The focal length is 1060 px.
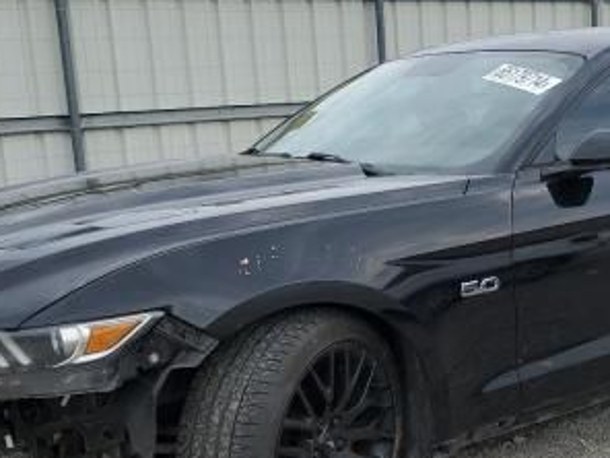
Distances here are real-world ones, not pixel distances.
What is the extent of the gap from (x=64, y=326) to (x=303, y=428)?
2.27ft

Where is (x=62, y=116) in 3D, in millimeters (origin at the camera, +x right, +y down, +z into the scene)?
(-1962, -909, 8973)

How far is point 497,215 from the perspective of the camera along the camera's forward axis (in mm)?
3198

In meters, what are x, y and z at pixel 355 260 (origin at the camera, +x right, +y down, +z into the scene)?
(0.14, 0.09, 2.92)

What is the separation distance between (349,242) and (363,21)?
7875 mm

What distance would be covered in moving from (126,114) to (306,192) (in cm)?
630

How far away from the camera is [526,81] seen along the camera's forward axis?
3.64m

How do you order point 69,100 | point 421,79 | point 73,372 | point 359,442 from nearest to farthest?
point 73,372, point 359,442, point 421,79, point 69,100

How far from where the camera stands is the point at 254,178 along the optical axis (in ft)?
11.5

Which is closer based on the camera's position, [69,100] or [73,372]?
[73,372]

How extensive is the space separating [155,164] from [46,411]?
1688 mm

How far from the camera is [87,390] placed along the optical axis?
8.28ft

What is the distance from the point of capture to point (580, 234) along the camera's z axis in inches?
132

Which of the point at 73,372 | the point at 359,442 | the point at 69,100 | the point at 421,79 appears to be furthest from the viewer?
the point at 69,100

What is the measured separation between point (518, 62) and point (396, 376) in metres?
1.37

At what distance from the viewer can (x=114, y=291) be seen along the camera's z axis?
8.53 ft

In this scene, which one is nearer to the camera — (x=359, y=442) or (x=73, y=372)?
(x=73, y=372)

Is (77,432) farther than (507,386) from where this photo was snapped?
No

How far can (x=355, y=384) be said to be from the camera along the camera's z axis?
293cm

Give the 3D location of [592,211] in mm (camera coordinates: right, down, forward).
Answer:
(936, -59, 3379)

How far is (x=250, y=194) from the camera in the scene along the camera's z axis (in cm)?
322

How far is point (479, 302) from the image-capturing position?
10.3ft

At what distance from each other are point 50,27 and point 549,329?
6.47 metres
